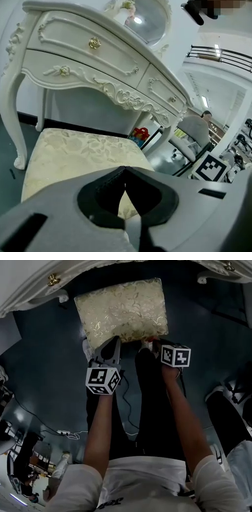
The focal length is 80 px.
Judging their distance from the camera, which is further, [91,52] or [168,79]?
[168,79]

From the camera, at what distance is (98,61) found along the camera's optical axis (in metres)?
0.20

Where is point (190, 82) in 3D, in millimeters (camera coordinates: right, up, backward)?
(3044, 2051, -3086)

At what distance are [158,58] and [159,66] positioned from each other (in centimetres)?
3.3

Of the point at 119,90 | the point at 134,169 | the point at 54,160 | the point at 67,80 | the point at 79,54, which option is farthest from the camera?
the point at 119,90

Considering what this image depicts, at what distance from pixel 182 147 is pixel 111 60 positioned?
78.1 cm

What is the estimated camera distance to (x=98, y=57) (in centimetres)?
19.0

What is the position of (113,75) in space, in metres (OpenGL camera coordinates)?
(-0.040, 0.168, -0.248)

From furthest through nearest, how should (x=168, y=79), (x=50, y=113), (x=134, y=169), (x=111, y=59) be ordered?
(x=50, y=113), (x=168, y=79), (x=111, y=59), (x=134, y=169)

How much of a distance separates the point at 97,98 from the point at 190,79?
14.124ft

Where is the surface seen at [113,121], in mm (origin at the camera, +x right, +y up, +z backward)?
(-134, 53, -868)

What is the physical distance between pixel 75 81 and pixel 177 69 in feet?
3.52

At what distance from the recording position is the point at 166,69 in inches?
11.23

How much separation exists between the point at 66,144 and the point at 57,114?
25.36 inches

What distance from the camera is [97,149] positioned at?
208 mm

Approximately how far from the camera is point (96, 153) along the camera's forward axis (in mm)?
196

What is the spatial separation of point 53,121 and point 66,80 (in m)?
0.64

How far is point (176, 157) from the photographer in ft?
5.00

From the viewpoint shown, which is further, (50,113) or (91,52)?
(50,113)

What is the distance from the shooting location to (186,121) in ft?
3.01

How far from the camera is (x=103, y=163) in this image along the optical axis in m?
0.18

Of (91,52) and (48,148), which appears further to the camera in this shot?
(91,52)

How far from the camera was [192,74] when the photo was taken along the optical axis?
254.0 centimetres
